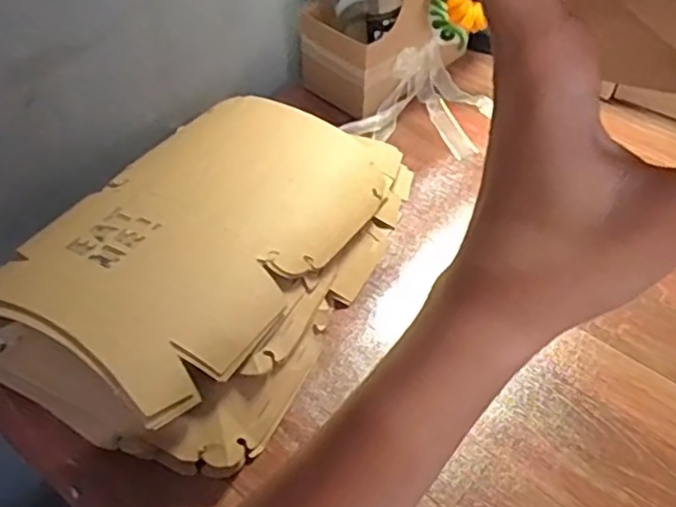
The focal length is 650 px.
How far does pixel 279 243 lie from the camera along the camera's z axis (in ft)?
1.596

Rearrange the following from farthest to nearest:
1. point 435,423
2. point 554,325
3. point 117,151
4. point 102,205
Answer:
1. point 117,151
2. point 102,205
3. point 435,423
4. point 554,325

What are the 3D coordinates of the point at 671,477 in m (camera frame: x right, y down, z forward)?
(0.211, 0.142, 0.414)

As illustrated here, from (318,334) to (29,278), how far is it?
21.5cm

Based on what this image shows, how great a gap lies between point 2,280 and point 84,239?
0.220 ft

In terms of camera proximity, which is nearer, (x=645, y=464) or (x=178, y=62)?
(x=645, y=464)

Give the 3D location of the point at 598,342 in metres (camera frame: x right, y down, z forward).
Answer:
(0.193, 0.066, 0.485)

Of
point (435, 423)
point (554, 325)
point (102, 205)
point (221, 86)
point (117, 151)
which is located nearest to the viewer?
point (554, 325)

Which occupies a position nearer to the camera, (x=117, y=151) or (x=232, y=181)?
(x=232, y=181)

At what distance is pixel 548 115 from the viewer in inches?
7.26

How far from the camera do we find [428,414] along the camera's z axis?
23.6cm

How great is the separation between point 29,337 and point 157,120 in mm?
259

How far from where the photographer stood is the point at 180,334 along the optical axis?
0.426 meters

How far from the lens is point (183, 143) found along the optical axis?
58.2 centimetres

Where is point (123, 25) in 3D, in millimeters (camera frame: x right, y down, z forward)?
(-172, -182, 518)

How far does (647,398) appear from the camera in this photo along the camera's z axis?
17.85 inches

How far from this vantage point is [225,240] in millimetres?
475

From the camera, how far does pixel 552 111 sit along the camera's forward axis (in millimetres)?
183

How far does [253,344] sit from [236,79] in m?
0.343

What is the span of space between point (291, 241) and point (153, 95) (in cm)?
22.1

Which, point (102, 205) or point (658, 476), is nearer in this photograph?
point (658, 476)

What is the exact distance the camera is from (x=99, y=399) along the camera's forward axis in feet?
1.388

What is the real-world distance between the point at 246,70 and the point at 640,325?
452 mm
